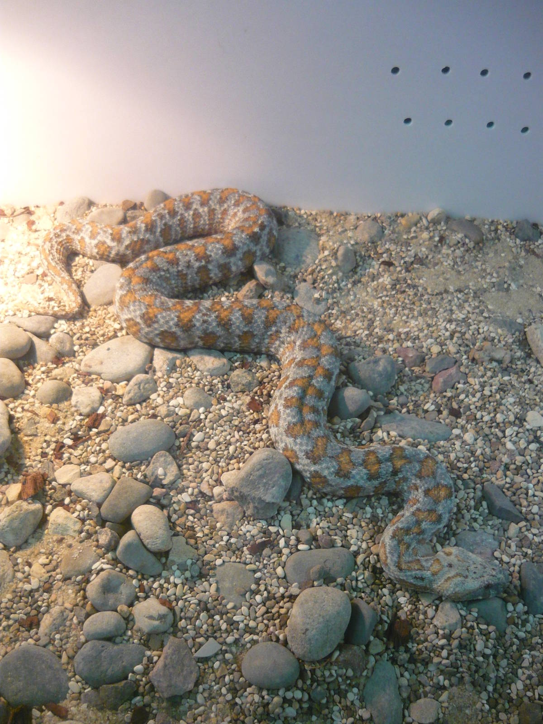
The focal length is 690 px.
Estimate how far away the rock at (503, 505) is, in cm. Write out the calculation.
Endpoints: (484, 483), (516, 523)
Actual span: about 3.7 cm
Span in pixels = sqrt((516 - 484)^2 + (523 - 483)^2) = 51 px
Depth = focal length * actual span / span in pixels = 690 * 3.7 / 51 = 50.1 cm
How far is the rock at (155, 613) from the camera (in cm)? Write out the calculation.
Endpoints: (133, 615), (173, 615)
Actual span: about 2.4 cm
Span in pixels = 173 - 133 = 40 px
Depth = focal length * actual span / span in pixels = 690 * 2.4 / 40 = 41.4 cm
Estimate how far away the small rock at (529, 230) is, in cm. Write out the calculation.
Endpoints: (514, 232), (540, 232)
Actual span: about 2.5 cm
Span in pixels = 540 - 514 = 26 px
Depth = focal length * actual span / span in pixels = 690 * 2.5 / 26 = 66.3 cm
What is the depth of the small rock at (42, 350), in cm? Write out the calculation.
Endpoints: (32, 334), (32, 365)
Actual span: about 2.5 cm
Span in pixels = 365 - 334 = 31 px
Depth = focal length * actual span / span in pixels = 690 * 2.5 / 31 = 55.6 cm
